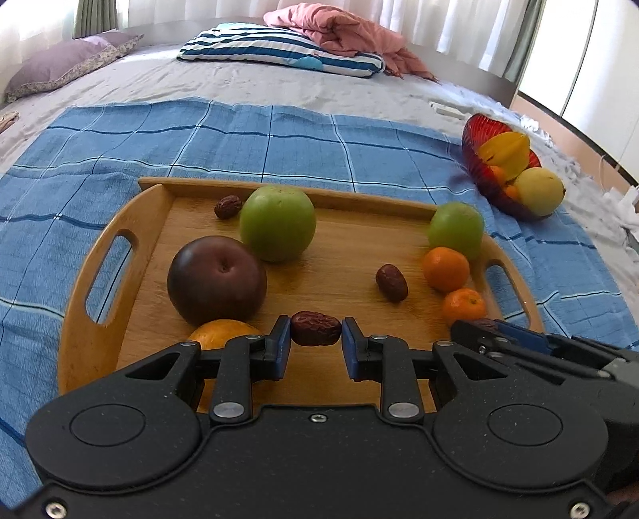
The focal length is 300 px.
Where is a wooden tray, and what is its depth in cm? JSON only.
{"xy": [346, 243], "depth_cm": 27.0}
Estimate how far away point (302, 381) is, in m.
0.18
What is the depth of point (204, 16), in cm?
102.9
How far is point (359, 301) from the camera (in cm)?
22.9
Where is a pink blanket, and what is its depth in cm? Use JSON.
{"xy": [340, 31], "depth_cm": 78.6}
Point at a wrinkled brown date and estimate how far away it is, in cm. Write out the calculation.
Position in the image: (315, 333)
Edge pixels: (316, 312), (316, 346)
Size in the image = 346 - 312 = 34 px
Actual size ≈ 1.8 cm
Distance = focal length · actual size / size in the image = 300 · 1.8 / 34 = 15.9 cm
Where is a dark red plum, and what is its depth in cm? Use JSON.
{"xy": [216, 279], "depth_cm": 16.8}
